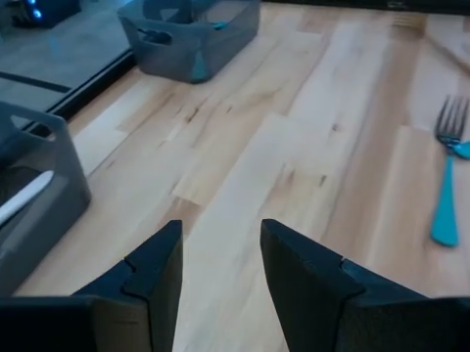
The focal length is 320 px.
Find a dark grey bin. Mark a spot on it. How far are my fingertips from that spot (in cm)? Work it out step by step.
Where the fingertips would meet: pixel (222, 234), depth ≈ 11.0 cm
Dark grey bin: pixel (188, 34), depth ≈ 37.2 cm
Forward = object depth − fingertip depth = 37.2 − 11.0 = 26.2 cm
Right of the fingertips ≈ -1.6 cm
Down from the fingertips ≈ -18.9 cm
Total distance = √(forward² + right² + down²) = √(26.2² + (-1.6)² + (-18.9)²) = 32.3 cm
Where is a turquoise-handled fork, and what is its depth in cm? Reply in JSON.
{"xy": [454, 111], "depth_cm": 32.2}
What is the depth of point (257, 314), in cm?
21.4
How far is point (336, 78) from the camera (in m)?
0.39
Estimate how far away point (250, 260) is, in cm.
24.1
